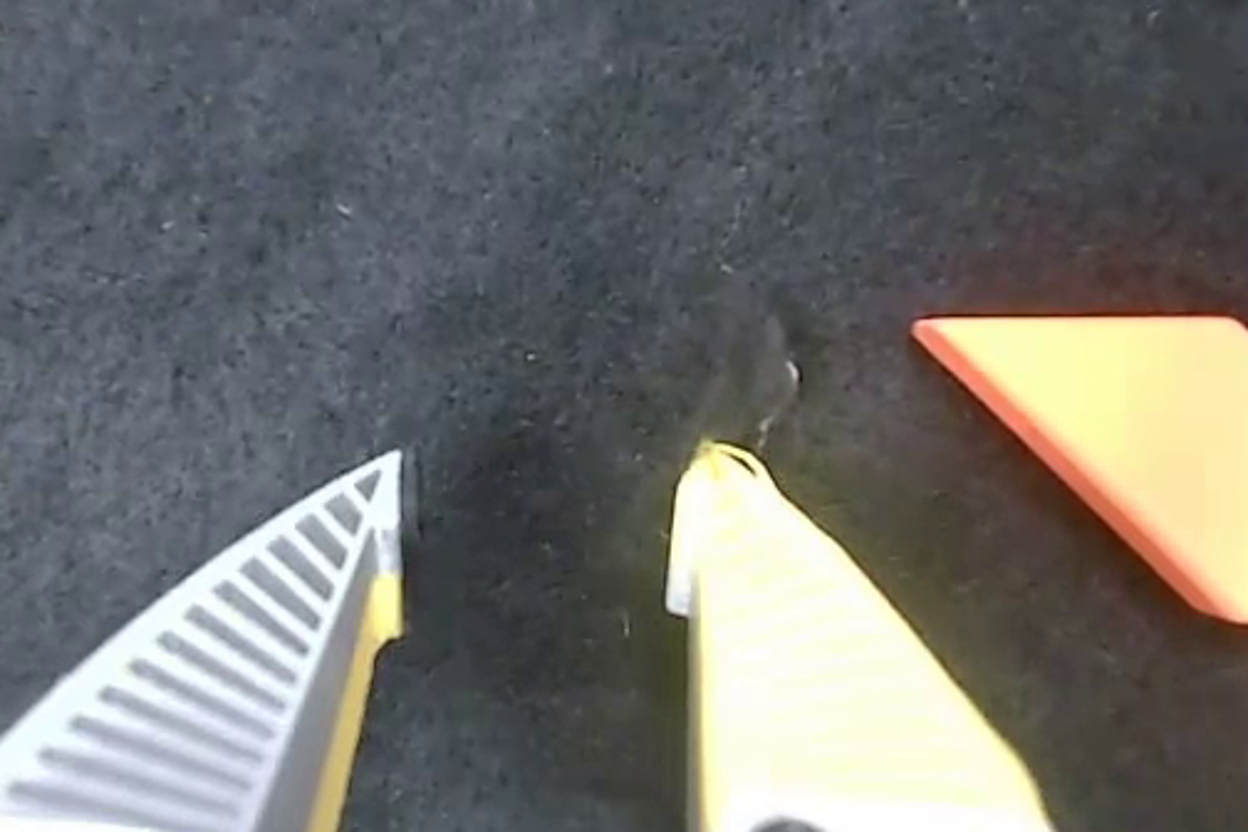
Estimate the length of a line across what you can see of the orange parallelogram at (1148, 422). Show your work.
True size ≈ 2.6 cm
Edge pixels: (1077, 496), (1241, 328)
Size in the image = √((1241 - 1077)² + (496 - 328)²) = 235 px
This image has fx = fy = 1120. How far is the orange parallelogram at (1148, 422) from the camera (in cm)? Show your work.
Distance from the camera = focal length × true size / size in the image = 1120 × 2.6 / 235 = 12.4 cm
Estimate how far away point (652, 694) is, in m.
0.135
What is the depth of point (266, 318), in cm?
13.5
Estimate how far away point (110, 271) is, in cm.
13.5
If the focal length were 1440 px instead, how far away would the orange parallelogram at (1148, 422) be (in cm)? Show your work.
Distance from the camera = focal length × true size / size in the image = 1440 × 2.6 / 235 = 15.9 cm
